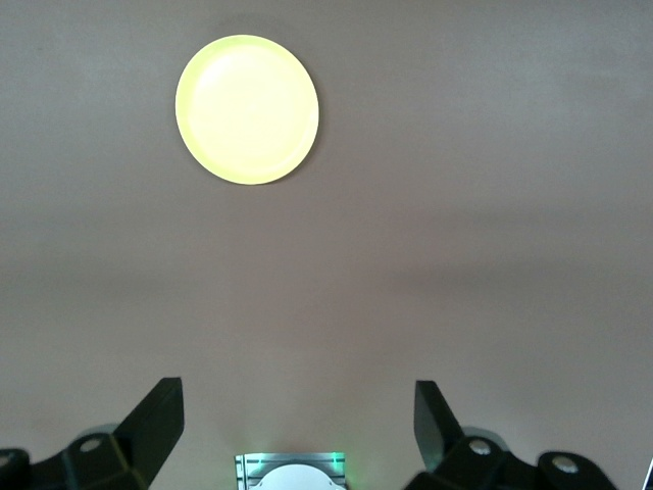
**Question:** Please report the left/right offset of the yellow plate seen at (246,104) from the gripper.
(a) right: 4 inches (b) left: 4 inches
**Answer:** b

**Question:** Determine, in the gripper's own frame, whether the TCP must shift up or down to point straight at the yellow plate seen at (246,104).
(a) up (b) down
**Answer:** a

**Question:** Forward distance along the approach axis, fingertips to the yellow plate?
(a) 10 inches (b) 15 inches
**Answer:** b

